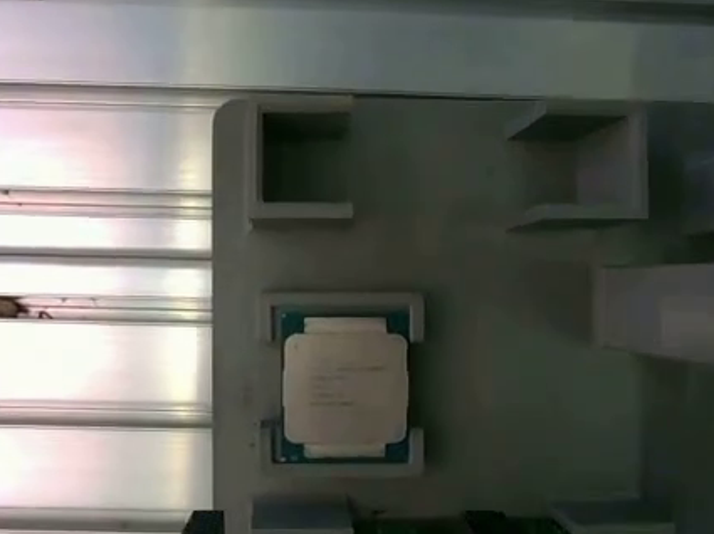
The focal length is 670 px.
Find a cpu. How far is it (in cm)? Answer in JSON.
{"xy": [345, 387], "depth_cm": 23.0}
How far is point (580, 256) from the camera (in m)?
0.246
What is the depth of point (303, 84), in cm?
25.0
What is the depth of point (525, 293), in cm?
24.6
